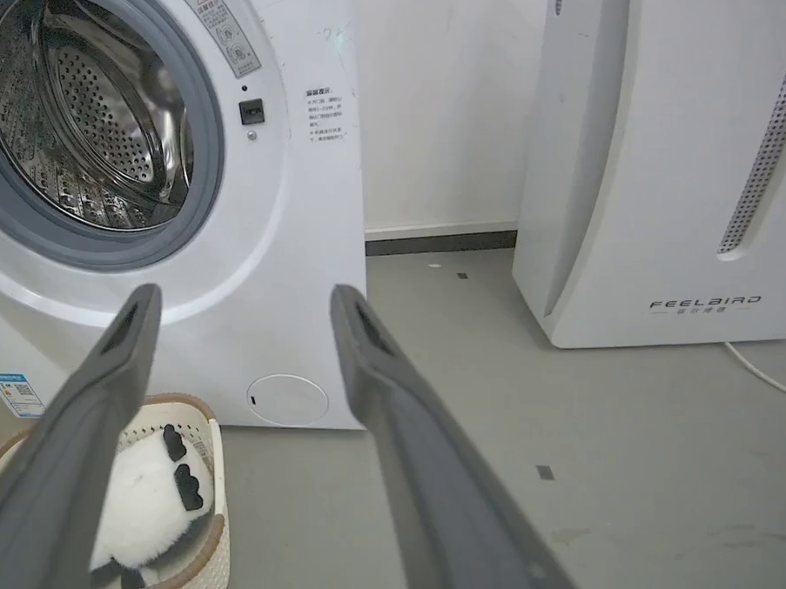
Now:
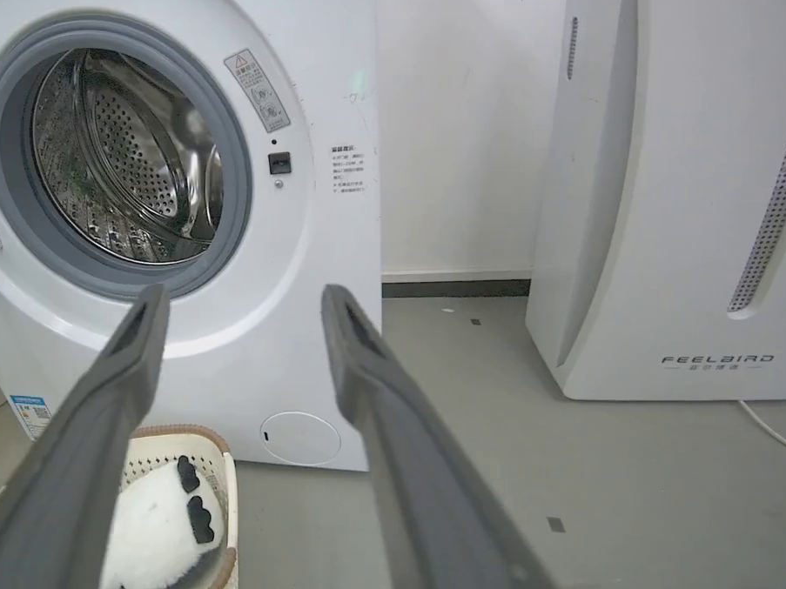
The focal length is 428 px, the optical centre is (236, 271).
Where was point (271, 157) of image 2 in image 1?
[242, 105]
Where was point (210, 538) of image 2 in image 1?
[199, 504]
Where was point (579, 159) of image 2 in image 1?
[567, 101]
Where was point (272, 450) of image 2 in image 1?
[260, 413]
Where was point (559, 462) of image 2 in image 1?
[546, 411]
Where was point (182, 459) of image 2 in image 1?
[168, 428]
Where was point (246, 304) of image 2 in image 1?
[225, 267]
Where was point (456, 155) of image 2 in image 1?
[440, 104]
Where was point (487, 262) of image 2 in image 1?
[473, 215]
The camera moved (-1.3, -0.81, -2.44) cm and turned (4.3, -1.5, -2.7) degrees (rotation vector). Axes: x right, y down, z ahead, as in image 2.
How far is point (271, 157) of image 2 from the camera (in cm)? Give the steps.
Same point in image 1: (242, 105)
Lens distortion: small
Corrected for the turn = (242, 105) rotated by (-4.3, 1.5, 2.7) degrees = (260, 142)
Disparity in y = 142 − 157 = -15 px
Pixels from centre = 142 − 271 = -129 px
Depth = (focal length × move down − pixels from centre × move ahead) ÷ disparity = (428 × (-0.81) − (-129) × (-2.44)) ÷ (-15) = (-346.68 − 314.76) ÷ (-15) = -661.44 ÷ (-15) = 44.1 cm
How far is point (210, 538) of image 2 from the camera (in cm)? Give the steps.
Same point in image 1: (199, 504)
Lens distortion: small
Corrected for the turn = (199, 504) rotated by (-4.3, 1.5, 2.7) degrees = (197, 545)
Disparity in x = 197 − 210 = -13 px
Pixels from centre = 197 − 236 = -39 px
Depth = (focal length × move right − pixels from centre × move ahead) ÷ disparity = (428 × (-1.3) − (-39) × (-2.44)) ÷ (-13) = (-556.4 − 95.16) ÷ (-13) = -651.56 ÷ (-13) = 50.1 cm
